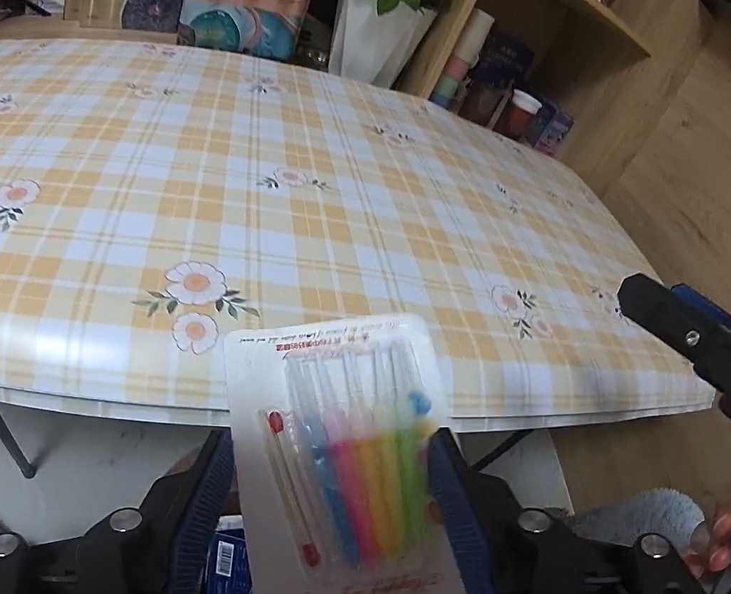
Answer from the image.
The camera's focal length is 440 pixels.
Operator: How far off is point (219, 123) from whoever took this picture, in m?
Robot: Looks like 0.411 metres.
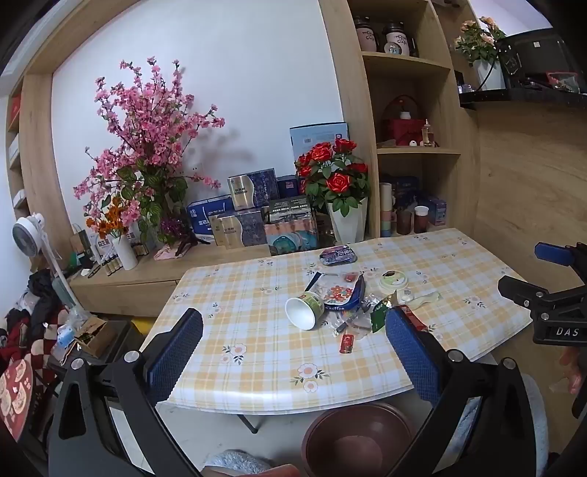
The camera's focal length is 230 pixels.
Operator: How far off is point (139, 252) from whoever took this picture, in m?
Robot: Looks like 1.176 metres.
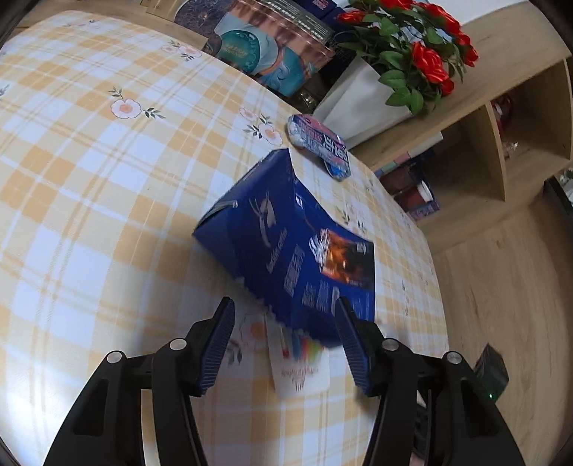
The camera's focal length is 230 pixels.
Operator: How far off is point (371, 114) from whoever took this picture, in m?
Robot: Looks like 0.392 metres.
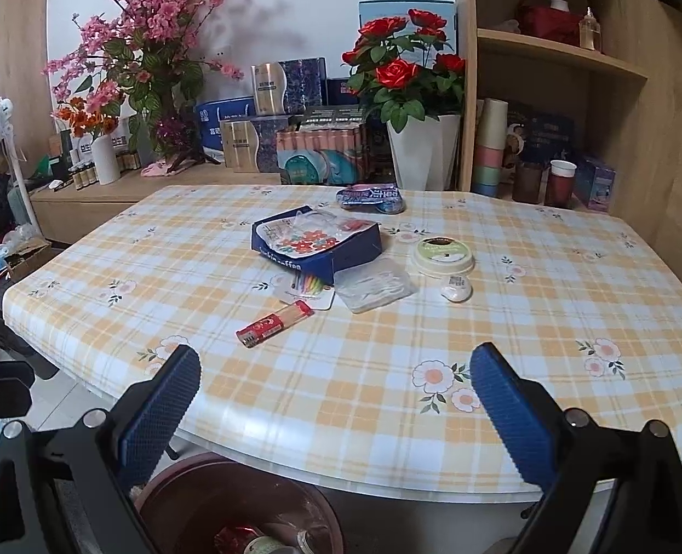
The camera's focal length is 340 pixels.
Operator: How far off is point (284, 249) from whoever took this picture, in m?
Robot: Looks like 0.424 metres.
